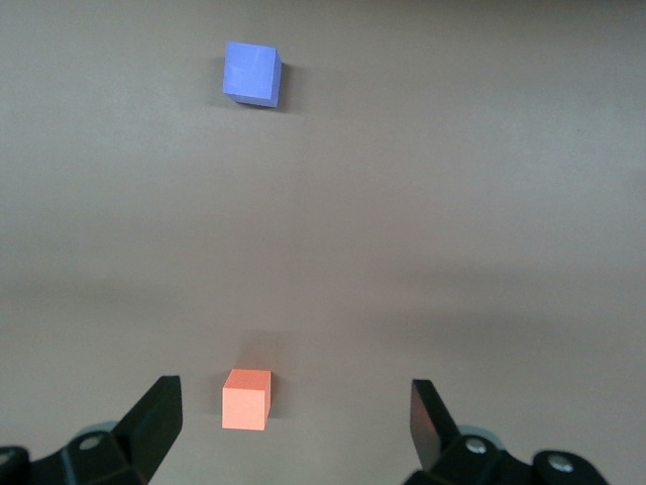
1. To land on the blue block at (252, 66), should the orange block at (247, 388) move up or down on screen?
Up
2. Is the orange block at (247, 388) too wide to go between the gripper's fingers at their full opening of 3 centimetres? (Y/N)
Y
